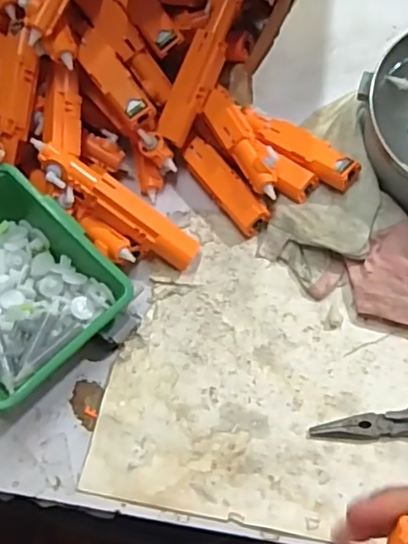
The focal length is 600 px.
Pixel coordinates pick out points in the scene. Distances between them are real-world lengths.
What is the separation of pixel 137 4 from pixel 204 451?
0.306 metres

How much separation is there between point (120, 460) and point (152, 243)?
14.1cm

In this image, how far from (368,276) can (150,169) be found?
7.03 inches

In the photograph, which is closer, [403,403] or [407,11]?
[403,403]

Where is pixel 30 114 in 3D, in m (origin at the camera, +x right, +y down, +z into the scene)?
(-0.118, -0.108, 0.421)

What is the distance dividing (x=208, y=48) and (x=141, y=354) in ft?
0.716

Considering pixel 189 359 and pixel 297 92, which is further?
pixel 297 92

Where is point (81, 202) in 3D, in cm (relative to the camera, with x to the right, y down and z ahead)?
(-8.3, -4.8, 41.7)

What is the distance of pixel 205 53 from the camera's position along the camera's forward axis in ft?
1.402

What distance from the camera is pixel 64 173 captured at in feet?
1.310

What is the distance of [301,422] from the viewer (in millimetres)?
376

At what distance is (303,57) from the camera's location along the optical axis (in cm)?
51.6

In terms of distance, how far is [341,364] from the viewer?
0.393 m

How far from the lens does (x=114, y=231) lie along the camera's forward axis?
41.1 cm

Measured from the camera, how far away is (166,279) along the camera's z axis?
1.397 feet

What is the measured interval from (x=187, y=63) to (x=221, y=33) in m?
0.032

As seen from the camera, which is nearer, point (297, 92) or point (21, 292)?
point (21, 292)

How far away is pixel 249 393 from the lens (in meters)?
0.385

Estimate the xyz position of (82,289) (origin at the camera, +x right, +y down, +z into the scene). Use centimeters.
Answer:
(-7.9, 1.1, 40.2)

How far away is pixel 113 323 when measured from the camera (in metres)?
0.396

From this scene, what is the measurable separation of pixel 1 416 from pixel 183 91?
9.90 inches
